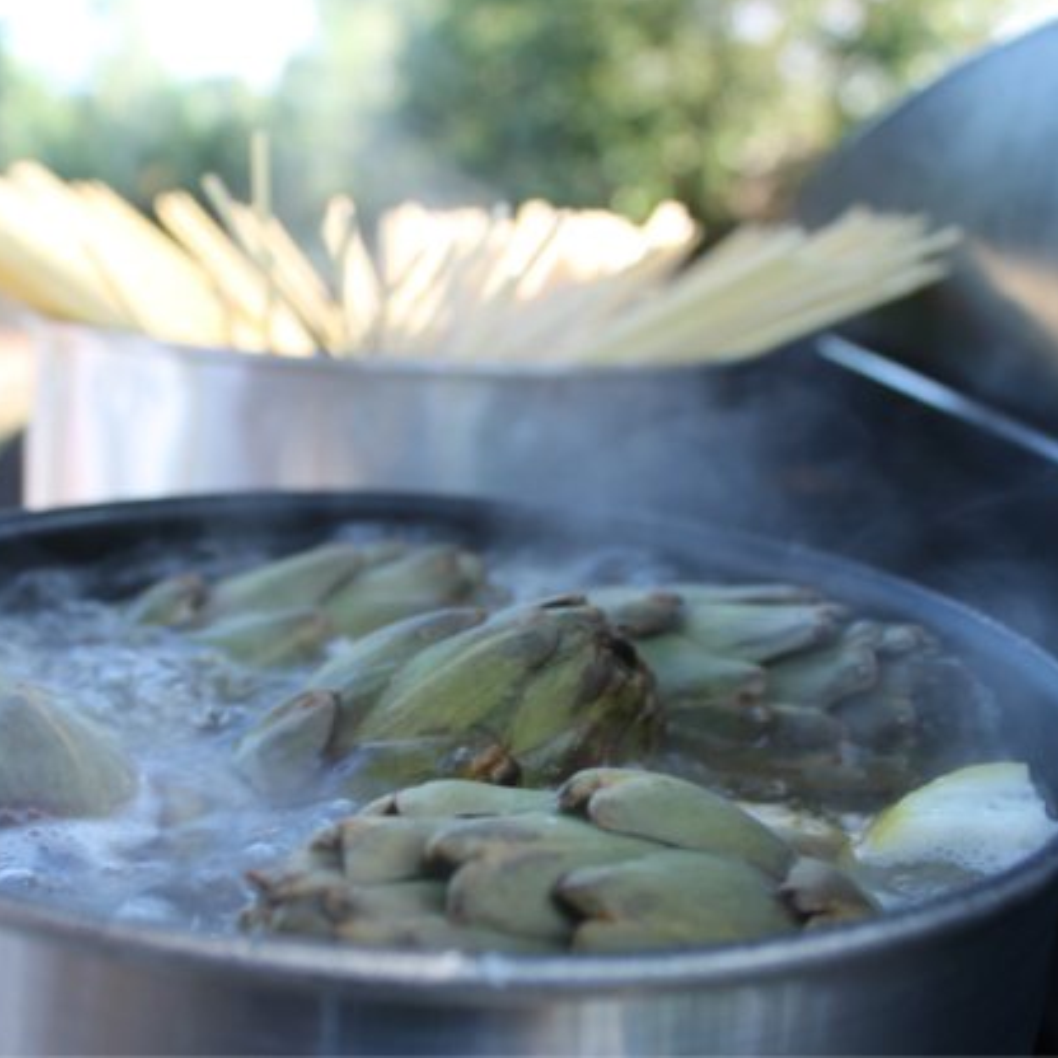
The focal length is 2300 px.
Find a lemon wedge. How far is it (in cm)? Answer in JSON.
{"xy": [962, 822], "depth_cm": 47.6}
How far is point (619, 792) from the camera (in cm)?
43.9
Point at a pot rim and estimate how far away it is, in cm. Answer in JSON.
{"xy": [382, 960], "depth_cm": 37.9}
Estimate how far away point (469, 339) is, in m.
0.775
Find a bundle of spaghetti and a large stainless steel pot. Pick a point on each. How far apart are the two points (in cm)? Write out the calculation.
Bundle of spaghetti: pixel (400, 270), depth ≈ 80.4 cm
Large stainless steel pot: pixel (405, 428), depth ≈ 69.6 cm
Gap across the image ≈ 5.9 cm
Depth gap = 80.4 − 69.6 = 10.8 cm
Straight-line distance = √(gap across the image² + depth gap²) = √(5.9² + 10.8²) = 12.3 cm
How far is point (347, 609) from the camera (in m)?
0.589
